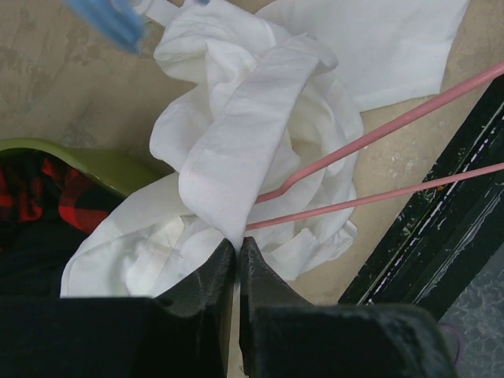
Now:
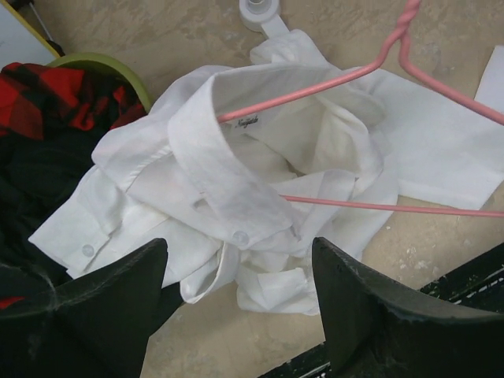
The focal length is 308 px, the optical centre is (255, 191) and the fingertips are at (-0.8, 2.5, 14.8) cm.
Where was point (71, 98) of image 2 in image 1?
[4, 199]
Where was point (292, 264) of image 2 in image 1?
[298, 228]
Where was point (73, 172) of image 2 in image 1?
[52, 263]
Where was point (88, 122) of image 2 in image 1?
[35, 210]
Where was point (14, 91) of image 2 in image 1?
out of view
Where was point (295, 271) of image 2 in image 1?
[302, 233]
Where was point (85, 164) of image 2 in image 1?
[59, 251]
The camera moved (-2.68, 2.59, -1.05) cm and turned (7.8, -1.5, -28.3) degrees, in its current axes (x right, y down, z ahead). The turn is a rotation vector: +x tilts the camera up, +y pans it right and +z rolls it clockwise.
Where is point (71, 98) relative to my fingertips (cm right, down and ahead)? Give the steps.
In image 1: (4, 199)
Lens distortion: small
Without the rotation = (4, 199) rotated by (-7.8, 1.5, 28.3) degrees = (35, 124)
Disparity in x = 35 − 71 = -36 px
Pixels from centre = 35 − 255 = -220 px
Depth = (focal length × move right − pixels from centre × move ahead) ÷ disparity = (308 × (-2.68) − (-220) × (-1.05)) ÷ (-36) = (-825.44 − 231) ÷ (-36) = -1056.44 ÷ (-36) = 29.3 cm
Right of the camera ≈ -17.8 cm
Down from the camera ≈ -9.0 cm
Offset = (right, down, depth) − fingertips = (-17.8, -9.0, 29.3) − (-0.8, 2.5, 14.8) = (-17.0, -11.5, 14.5) cm
If I closed now, would that point be between the fingertips? no
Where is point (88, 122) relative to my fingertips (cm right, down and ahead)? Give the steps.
In image 1: (35, 210)
Lens distortion: small
Without the rotation = (35, 210) rotated by (-7.8, 1.5, 28.3) degrees = (55, 147)
Disparity in x = 55 − 88 = -33 px
Pixels from centre = 55 − 255 = -200 px
Depth = (focal length × move right − pixels from centre × move ahead) ÷ disparity = (308 × (-2.68) − (-200) × (-1.05)) ÷ (-33) = (-825.44 − 210) ÷ (-33) = -1035.44 ÷ (-33) = 31.4 cm
Right of the camera ≈ -17.3 cm
Down from the camera ≈ -7.2 cm
Offset = (right, down, depth) − fingertips = (-17.3, -7.2, 31.4) − (-0.8, 2.5, 14.8) = (-16.5, -9.7, 16.6) cm
If I closed now, would that point be between the fingertips? no
